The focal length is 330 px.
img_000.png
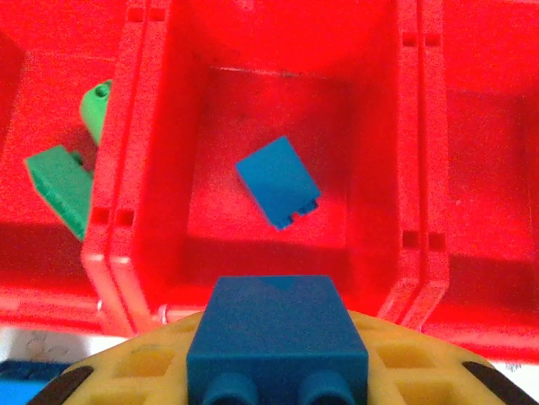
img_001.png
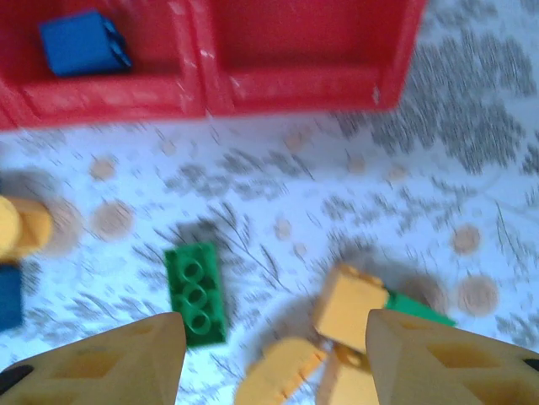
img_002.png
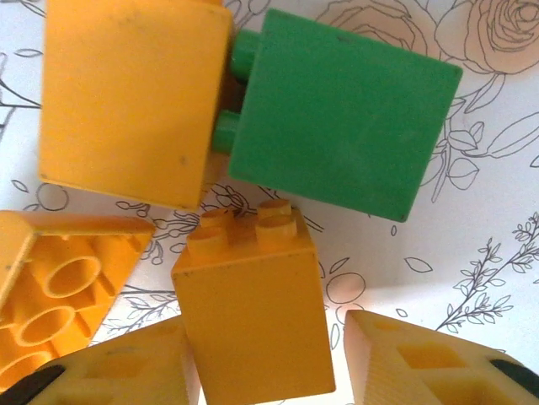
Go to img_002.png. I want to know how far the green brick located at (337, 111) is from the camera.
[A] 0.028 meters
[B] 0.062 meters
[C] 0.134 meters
B
